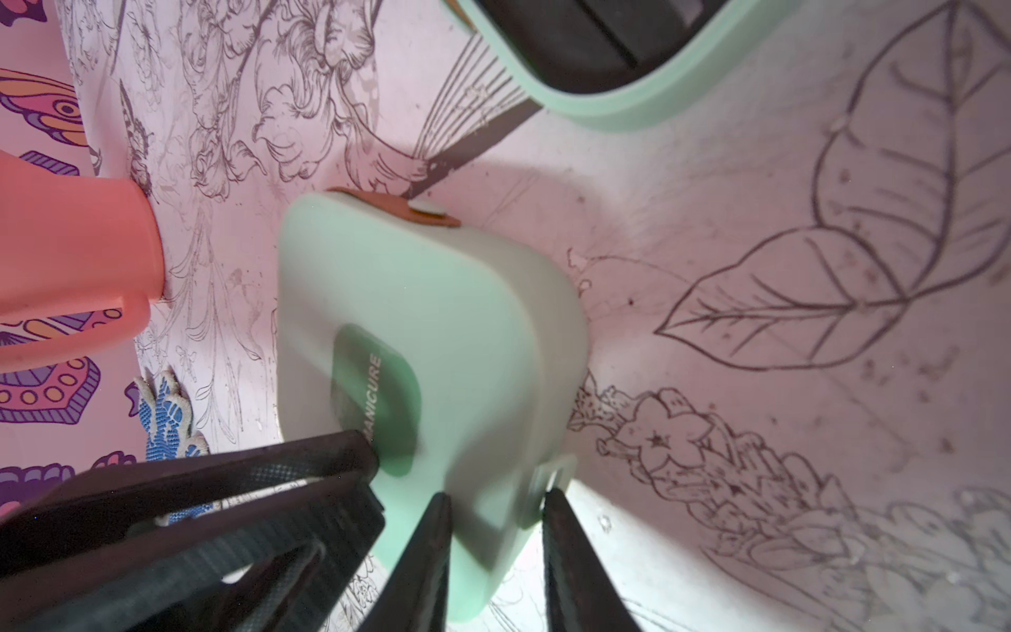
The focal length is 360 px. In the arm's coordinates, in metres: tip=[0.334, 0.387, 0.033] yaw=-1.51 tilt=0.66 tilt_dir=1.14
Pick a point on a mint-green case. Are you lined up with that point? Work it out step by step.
Mint-green case: at (433, 338)
Where the gripper would land if it went straight down: (499, 511)
Offset right in the image ≈ -0.015 m
Offset up in the image ≈ 0.044 m
Image right, in the arm's axes = (cos(yaw), sin(yaw)) = (cos(-1.51), sin(-1.51)) = (0.061, -0.998)
Image up, in the arm's axes = (-sin(yaw), cos(yaw)) = (0.998, 0.061)
Move = offset right × image right + offset up × image up = -0.015 × (0.061, -0.998) + 0.044 × (0.998, 0.061) = (0.043, 0.018) m
Target = tip + move = (0.334, 0.387) + (0.043, 0.018) = (0.377, 0.405) m
Length of the move = √(0.043² + 0.018²) = 0.047 m
Lined up (within 0.02 m)? 0.047 ≥ 0.02, so no
